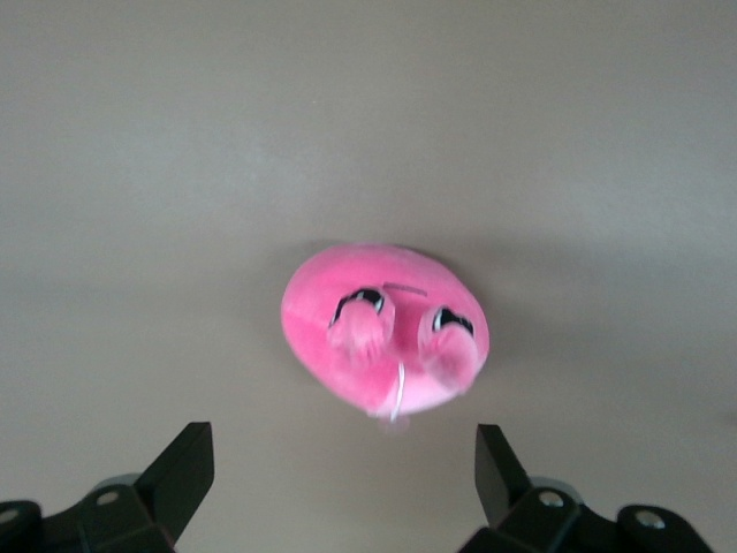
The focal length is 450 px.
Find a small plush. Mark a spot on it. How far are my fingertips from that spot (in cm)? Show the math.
Where the fingertips would meet: at (344, 450), depth ~ 16.4 cm
Small plush: at (380, 322), depth ~ 29.8 cm
Forward = object depth - fingertip depth = 29.8 - 16.4 = 13.4 cm
Right of the fingertips ~ 1.6 cm
Down from the fingertips ~ -3.5 cm
Distance = sqrt(forward**2 + right**2 + down**2) = sqrt(13.4**2 + 1.6**2 + (-3.5)**2) = 13.9 cm
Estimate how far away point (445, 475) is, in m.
0.51
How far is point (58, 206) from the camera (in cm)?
46.9
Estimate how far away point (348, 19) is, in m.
0.43
